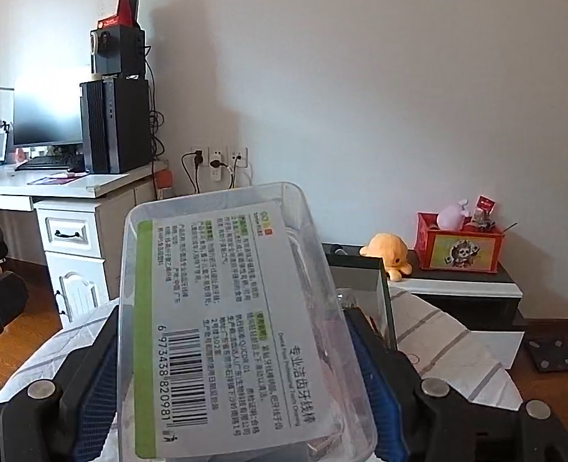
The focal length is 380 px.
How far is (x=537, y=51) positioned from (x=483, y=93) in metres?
0.356

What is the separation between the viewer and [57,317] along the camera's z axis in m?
1.613

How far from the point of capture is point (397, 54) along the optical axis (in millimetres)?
1361

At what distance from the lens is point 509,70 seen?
129.2 cm

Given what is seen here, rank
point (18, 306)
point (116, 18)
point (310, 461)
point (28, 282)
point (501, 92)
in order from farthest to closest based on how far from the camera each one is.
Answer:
point (28, 282) → point (501, 92) → point (116, 18) → point (18, 306) → point (310, 461)

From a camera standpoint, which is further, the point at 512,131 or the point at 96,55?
the point at 512,131

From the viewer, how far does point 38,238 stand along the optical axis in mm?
1962

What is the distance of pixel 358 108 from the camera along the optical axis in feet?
4.756

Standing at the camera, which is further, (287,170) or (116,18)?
(287,170)

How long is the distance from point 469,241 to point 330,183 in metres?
0.606

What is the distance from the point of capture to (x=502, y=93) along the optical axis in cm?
132.6

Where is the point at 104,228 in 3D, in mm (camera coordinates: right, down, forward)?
(-607, -4, 1203)

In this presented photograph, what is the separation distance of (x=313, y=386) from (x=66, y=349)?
1.371 feet

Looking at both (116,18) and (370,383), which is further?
(116,18)

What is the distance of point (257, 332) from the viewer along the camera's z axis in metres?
0.089

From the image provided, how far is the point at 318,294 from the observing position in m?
0.099

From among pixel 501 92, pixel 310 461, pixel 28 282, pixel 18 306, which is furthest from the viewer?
pixel 28 282

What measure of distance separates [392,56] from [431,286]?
877 mm

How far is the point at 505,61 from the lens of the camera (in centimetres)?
128.4

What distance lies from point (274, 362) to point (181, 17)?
5.585 ft

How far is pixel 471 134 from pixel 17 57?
91.45 inches

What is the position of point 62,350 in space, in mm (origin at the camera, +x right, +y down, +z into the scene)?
(-258, 146, 385)

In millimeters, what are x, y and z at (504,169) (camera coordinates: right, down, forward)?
(941, -247, 1415)
